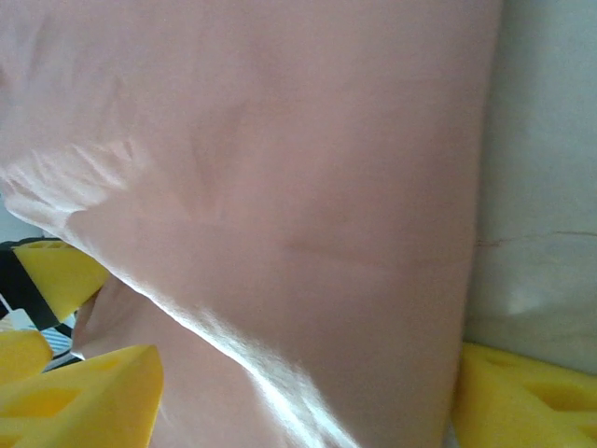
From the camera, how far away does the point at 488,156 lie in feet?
0.229

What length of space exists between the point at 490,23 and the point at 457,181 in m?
0.028

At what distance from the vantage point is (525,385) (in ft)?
0.225

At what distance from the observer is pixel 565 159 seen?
6.3 centimetres

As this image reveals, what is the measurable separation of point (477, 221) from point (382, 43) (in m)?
0.042

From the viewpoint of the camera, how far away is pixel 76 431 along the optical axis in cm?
6.1

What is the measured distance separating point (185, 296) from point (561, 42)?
0.331 ft

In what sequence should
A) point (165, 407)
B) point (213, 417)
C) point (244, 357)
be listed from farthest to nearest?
point (165, 407) > point (213, 417) > point (244, 357)

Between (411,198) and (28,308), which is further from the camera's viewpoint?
(28,308)

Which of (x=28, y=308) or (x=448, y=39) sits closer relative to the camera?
(x=448, y=39)

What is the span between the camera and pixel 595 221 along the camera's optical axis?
0.205 ft

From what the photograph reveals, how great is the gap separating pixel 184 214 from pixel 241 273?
34 mm

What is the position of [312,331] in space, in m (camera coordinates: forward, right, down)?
(0.082, 0.004, 0.024)

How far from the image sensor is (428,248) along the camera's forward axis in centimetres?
7.2

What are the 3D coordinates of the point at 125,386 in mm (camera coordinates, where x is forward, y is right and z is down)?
(77, -36, 34)

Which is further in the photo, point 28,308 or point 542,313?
point 28,308

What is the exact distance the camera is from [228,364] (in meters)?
0.138

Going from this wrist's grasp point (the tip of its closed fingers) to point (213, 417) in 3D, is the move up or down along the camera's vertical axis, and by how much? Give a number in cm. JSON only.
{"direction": "down", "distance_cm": 3.9}

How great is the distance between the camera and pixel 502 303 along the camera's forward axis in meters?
0.078

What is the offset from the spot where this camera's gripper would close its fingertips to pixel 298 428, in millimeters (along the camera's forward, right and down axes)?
(7, 0, 20)

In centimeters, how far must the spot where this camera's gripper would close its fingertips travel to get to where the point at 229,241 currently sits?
3.7

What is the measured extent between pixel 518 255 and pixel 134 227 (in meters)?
0.118

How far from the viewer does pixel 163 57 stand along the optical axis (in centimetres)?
12.7

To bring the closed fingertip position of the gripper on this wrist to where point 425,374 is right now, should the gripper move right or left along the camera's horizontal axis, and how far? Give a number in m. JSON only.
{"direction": "right", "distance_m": 0.025}

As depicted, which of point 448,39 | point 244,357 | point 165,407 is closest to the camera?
point 448,39

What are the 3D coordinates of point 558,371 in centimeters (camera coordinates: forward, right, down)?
(7.2, 5.3, 2.9)
